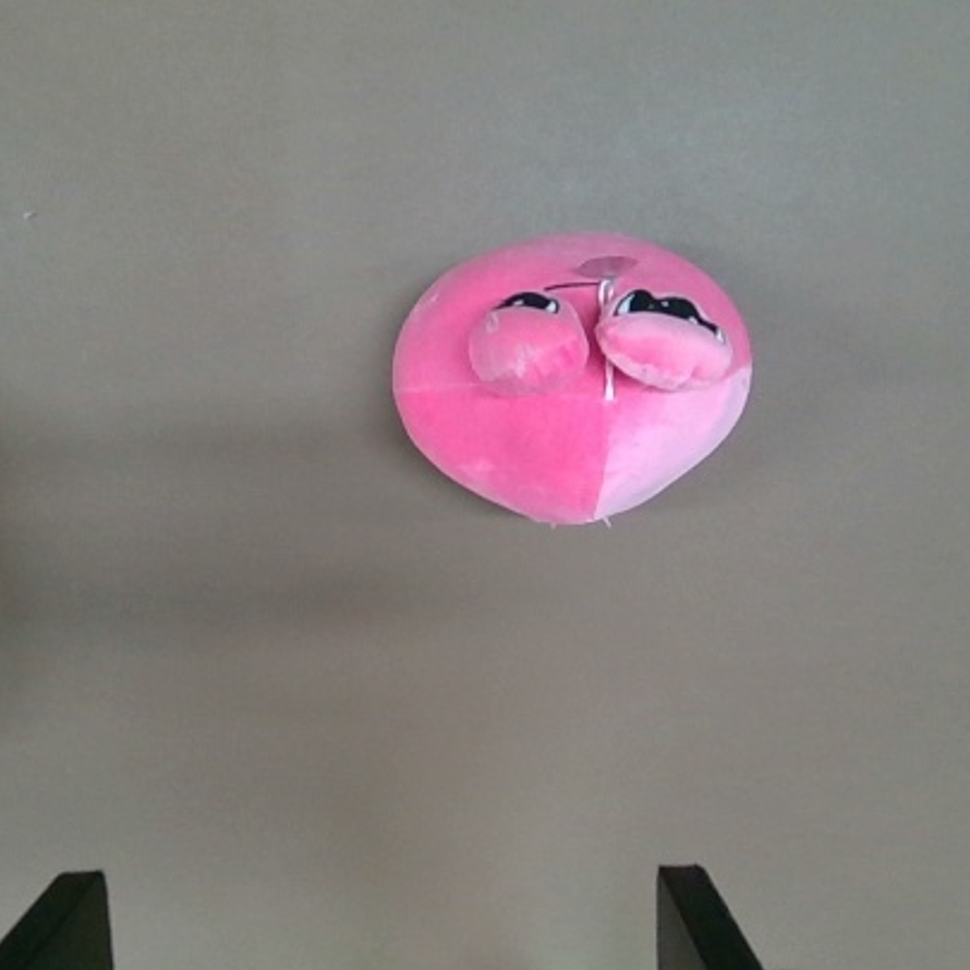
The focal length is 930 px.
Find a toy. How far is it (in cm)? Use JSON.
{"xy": [571, 367], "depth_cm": 38.3}
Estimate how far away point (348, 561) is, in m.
0.61
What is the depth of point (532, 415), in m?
0.43
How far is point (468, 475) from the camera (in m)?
0.49
